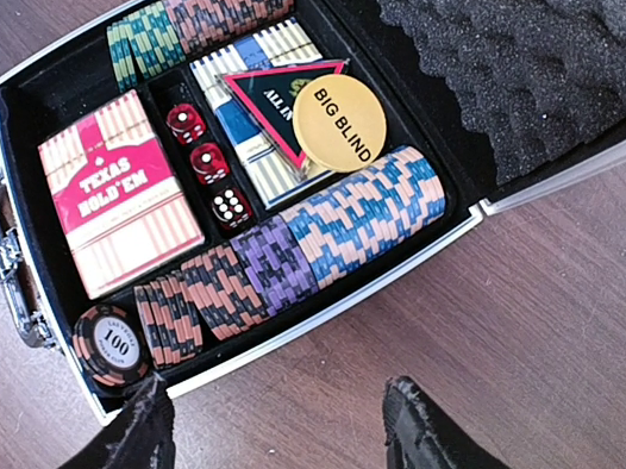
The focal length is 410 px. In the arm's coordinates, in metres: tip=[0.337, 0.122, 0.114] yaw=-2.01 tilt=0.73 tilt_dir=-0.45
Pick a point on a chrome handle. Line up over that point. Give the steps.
Chrome handle: at (33, 330)
Where the gripper would land: (279, 358)
Gap right in the picture ≈ -0.127 m
Gap up in the picture ≈ 0.009 m
Picture right, in the arm's axes = (cos(yaw), sin(yaw)) = (cos(-2.01), sin(-2.01)) = (-0.425, -0.905)
Picture up, in the arm's axes = (-sin(yaw), cos(yaw)) = (0.905, -0.425)
Move = gap right × picture right + gap up × picture up = -0.127 × (-0.425, -0.905) + 0.009 × (0.905, -0.425) = (0.062, 0.111) m
New position = tip + move = (0.337, 0.122) + (0.062, 0.111) = (0.399, 0.233) m
Length of the move = √(0.062² + 0.111²) = 0.127 m
Lined up before the move (within 0.02 m)? 0.127 ≥ 0.02, so no
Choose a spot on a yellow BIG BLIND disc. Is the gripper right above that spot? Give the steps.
Yellow BIG BLIND disc: at (337, 120)
Where the gripper would land: (279, 358)
Gap right in the picture ≈ 0.029 m
Gap up in the picture ≈ 0.108 m
Picture right, in the arm's axes = (cos(yaw), sin(yaw)) = (cos(-2.01), sin(-2.01)) = (-0.425, -0.905)
Picture up, in the arm's axes = (-sin(yaw), cos(yaw)) = (0.905, -0.425)
Move = gap right × picture right + gap up × picture up = 0.029 × (-0.425, -0.905) + 0.108 × (0.905, -0.425) = (0.085, -0.072) m
New position = tip + move = (0.337, 0.122) + (0.085, -0.072) = (0.422, 0.050) m
Length of the move = √(0.085² + (-0.072)²) = 0.111 m
Lined up (within 0.02 m)? 0.111 ≥ 0.02, so no
